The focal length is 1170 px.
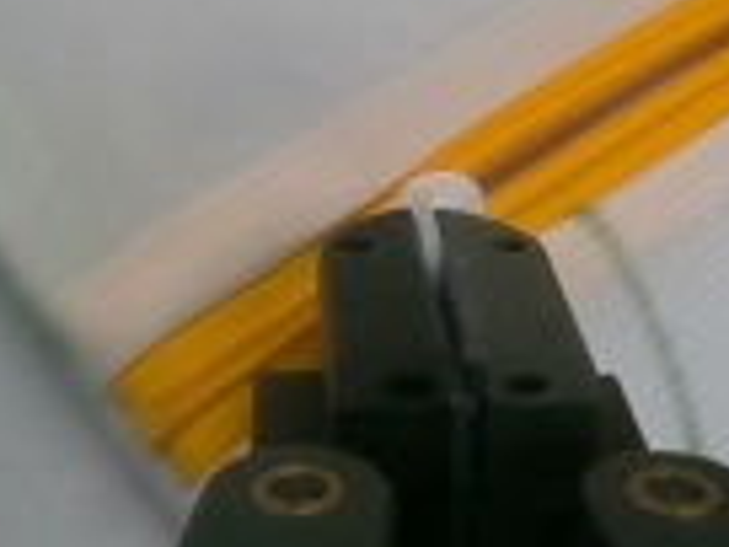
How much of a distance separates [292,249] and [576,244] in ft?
0.103

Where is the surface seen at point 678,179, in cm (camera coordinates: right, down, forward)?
(3.5, -1.0, 13.3)

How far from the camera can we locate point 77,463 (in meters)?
0.100

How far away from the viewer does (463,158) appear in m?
0.124

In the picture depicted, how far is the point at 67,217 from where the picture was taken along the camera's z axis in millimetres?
109

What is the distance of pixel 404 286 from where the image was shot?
0.088 metres

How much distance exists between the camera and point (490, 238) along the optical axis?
0.094 metres

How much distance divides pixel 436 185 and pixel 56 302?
1.53 inches

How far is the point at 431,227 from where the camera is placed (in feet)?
0.327

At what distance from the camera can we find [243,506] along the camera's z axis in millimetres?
64

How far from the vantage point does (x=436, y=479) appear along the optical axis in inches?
2.92

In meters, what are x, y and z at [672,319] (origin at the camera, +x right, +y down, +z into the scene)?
(0.033, 0.005, 0.125)

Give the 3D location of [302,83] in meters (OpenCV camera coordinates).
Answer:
(-0.007, -0.021, 0.130)

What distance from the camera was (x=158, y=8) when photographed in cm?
12.8
